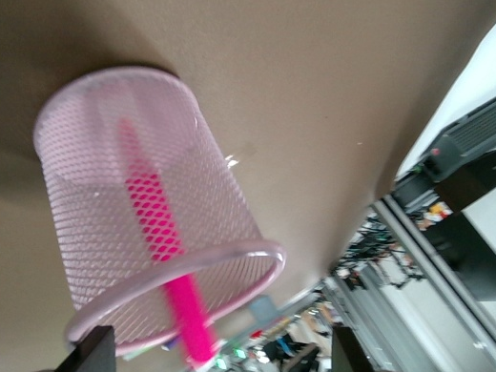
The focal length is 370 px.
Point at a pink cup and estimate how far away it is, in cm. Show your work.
Location: (93, 166)
Endpoints: (57, 236), (246, 205)
Apparent span = √((246 - 57)² + (236 - 205)²) = 192 px
True span ≈ 8.1 cm
Distance from the camera = focal length · true span / apparent span = 370 · 8.1 / 192 = 15.6 cm
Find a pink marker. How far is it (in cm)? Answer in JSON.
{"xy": [161, 249], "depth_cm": 14.0}
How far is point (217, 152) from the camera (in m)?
0.177
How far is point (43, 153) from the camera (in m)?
0.161
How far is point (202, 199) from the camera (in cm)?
15.4
